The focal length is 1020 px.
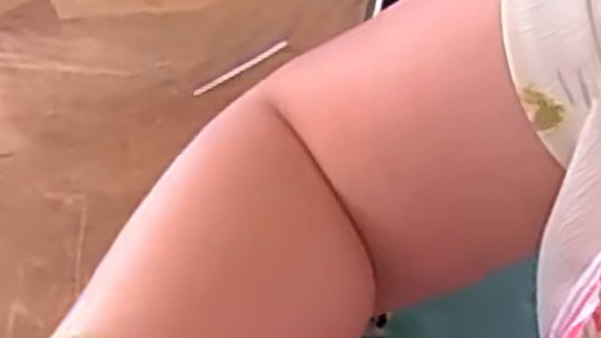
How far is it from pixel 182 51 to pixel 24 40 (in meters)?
0.119

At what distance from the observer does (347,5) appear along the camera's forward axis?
0.813 meters

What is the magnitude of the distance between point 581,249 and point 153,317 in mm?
122

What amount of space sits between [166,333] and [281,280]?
0.048 m

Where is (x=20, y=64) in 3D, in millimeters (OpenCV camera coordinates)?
(-198, -74, 715)

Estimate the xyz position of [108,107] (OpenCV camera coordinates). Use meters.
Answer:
(-0.127, -0.041, 0.670)

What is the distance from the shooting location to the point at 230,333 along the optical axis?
286 millimetres

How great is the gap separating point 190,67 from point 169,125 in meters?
0.076

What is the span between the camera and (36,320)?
0.486 metres

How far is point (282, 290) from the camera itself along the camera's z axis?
1.021 feet

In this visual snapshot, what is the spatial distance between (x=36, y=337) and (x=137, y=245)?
194 mm

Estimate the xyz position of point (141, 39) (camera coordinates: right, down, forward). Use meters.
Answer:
(-0.118, -0.097, 0.755)

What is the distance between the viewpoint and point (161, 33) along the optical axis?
76.3 cm

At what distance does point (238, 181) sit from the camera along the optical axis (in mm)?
329

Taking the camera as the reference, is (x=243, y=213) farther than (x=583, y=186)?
Yes

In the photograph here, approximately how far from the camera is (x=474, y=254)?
1.168ft

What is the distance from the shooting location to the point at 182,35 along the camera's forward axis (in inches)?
29.97

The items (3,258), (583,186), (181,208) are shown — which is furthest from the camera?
(3,258)

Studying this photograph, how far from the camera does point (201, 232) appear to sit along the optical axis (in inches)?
12.38

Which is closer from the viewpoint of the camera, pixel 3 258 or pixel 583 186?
pixel 583 186

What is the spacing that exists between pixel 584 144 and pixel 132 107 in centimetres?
43.9

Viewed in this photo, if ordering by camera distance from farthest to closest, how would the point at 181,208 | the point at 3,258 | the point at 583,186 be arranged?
1. the point at 3,258
2. the point at 181,208
3. the point at 583,186
